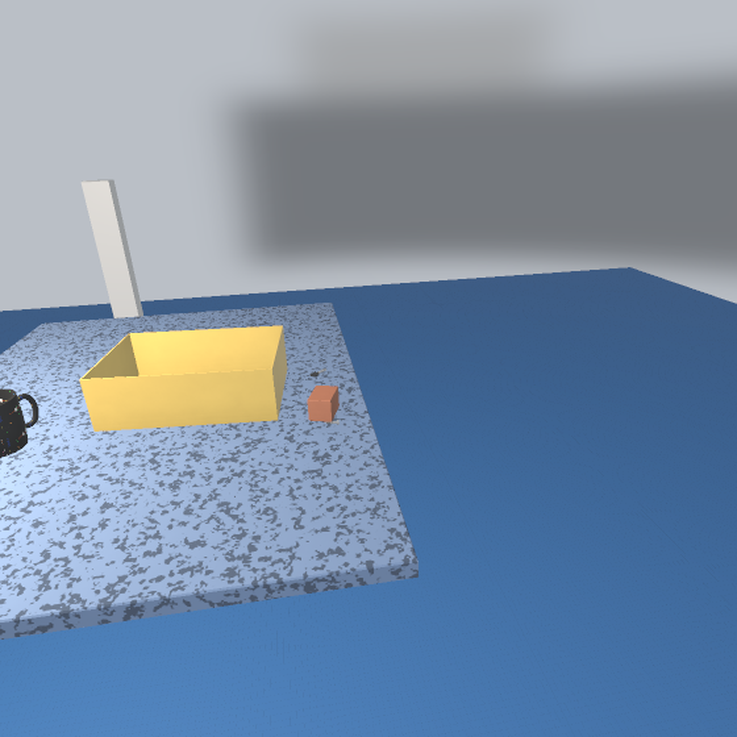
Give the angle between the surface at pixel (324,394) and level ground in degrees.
1°
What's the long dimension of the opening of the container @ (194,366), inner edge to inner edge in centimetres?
34.1 centimetres
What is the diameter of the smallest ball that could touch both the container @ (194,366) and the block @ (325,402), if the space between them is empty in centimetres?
6.1 centimetres
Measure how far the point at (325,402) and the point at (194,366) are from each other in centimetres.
40.7 centimetres
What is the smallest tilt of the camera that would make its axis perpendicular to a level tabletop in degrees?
66°
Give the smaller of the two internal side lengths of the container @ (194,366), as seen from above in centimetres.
24.3 centimetres
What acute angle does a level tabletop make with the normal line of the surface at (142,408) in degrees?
0°
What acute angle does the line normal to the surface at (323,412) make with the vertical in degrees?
90°
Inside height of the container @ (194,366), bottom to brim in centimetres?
10.6 centimetres
